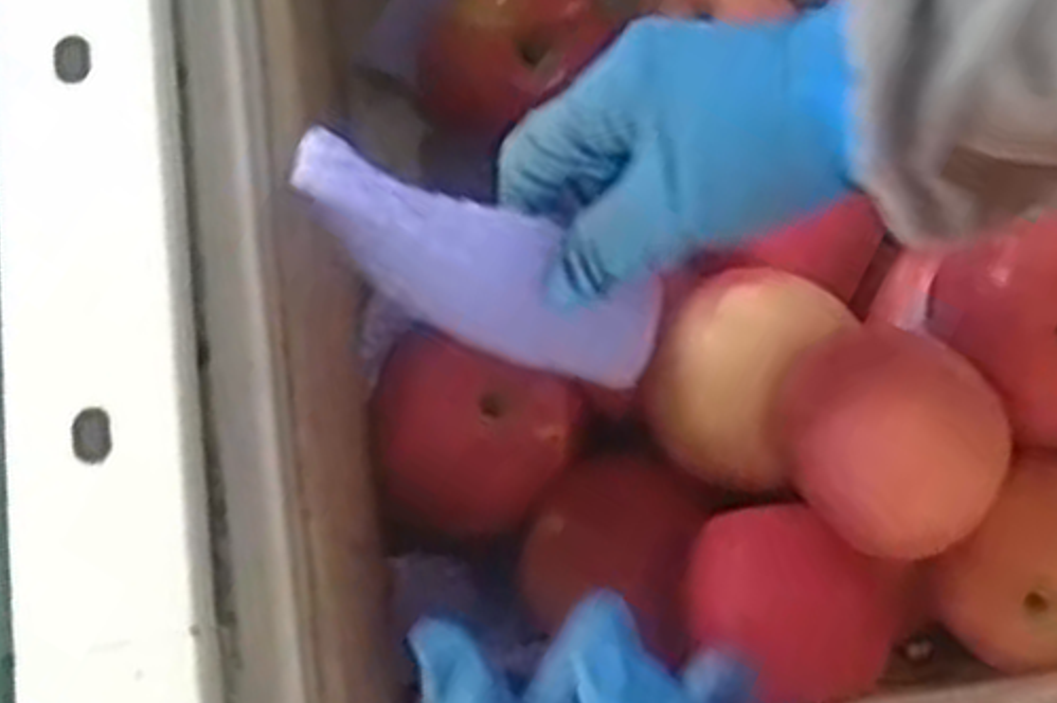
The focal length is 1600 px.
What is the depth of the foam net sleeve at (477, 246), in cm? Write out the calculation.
Edges: (290, 182), (658, 337)
Actual size ~ 12.7 cm
Size in pixels = sqrt((658 - 290)**2 + (337 - 182)**2) = 399 px
Depth = focal length * actual size / size in pixels = 1600 * 12.7 / 399 = 50.9 cm
